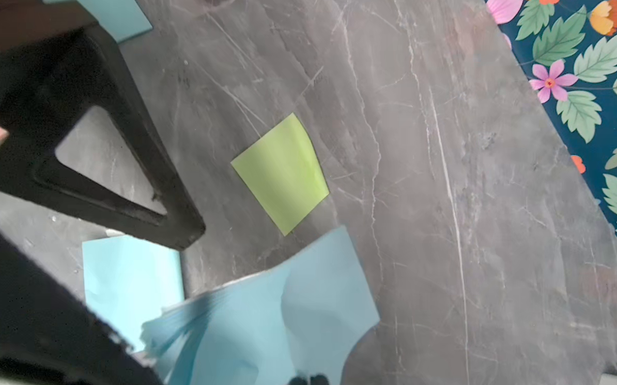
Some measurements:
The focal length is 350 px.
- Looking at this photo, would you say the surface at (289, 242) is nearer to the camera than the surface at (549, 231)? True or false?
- True
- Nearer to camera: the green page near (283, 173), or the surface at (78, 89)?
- The surface at (78, 89)
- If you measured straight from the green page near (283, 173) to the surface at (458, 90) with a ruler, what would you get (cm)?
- 25.6 centimeters
